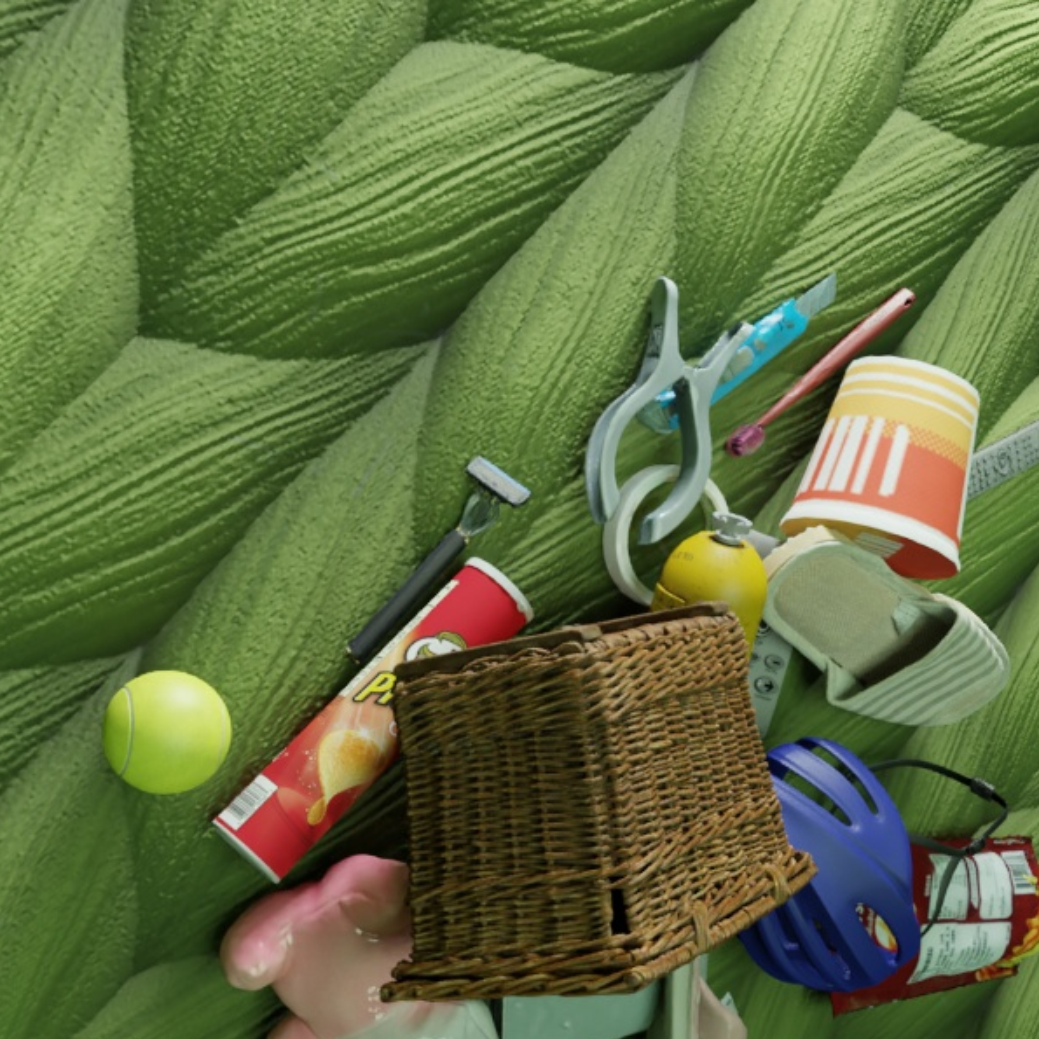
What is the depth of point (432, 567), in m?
0.94
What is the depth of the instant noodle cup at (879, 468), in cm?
109.7
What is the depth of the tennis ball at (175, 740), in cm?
85.0
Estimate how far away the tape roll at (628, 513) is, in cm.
105.2
